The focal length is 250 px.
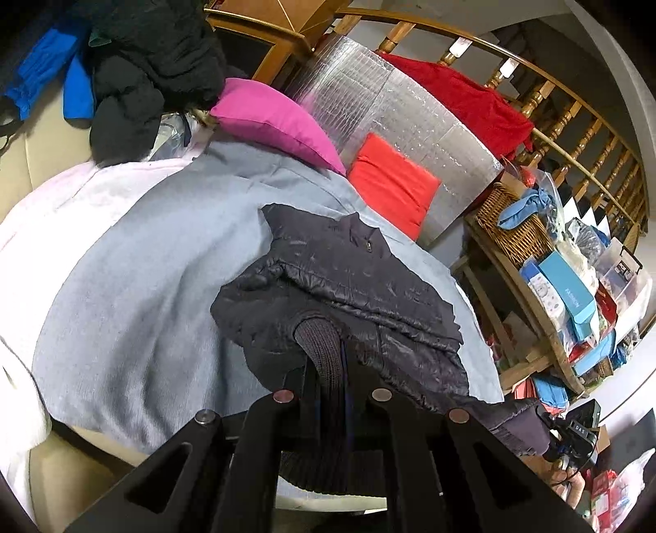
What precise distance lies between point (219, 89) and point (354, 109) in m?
0.63

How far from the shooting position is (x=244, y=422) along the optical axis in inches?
2.56

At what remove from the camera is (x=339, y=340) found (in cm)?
10.9

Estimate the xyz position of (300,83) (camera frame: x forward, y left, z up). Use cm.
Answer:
(81.6, 11.2, 82.4)

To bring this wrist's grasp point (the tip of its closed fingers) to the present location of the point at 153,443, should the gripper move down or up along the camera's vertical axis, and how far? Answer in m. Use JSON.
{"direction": "down", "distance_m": 0.115}

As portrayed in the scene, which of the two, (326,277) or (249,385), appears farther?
(326,277)

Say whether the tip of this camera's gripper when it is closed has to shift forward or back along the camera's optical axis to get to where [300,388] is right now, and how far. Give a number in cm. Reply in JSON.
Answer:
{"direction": "back", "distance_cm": 4.5}

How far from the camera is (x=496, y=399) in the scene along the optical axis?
53.3 cm

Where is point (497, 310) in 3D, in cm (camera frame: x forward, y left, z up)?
(104.3, -84.5, -14.7)

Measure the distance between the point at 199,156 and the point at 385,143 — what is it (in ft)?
2.50

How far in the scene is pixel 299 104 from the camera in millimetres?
886

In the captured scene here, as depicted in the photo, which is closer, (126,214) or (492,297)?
(126,214)

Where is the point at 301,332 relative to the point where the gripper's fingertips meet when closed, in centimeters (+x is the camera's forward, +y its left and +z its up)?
(-2.0, 1.1, 1.2)

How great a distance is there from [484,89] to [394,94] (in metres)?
0.48

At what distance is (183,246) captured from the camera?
33.0cm

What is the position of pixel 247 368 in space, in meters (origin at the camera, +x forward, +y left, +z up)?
(0.271, 0.093, -0.102)

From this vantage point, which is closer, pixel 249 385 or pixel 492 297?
pixel 249 385

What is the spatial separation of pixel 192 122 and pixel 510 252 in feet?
3.76

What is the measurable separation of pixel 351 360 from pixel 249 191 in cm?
51.3

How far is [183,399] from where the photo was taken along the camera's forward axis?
0.666 ft

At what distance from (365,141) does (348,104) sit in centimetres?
18.4

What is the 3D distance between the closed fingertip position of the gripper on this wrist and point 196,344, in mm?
193

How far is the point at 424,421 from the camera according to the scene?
6.9 cm

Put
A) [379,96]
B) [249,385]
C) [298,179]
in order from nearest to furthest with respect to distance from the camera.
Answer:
[249,385] → [298,179] → [379,96]

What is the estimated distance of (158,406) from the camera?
18.3cm

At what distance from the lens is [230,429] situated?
0.218 feet

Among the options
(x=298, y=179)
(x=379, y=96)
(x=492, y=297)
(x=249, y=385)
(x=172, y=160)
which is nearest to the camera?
(x=249, y=385)
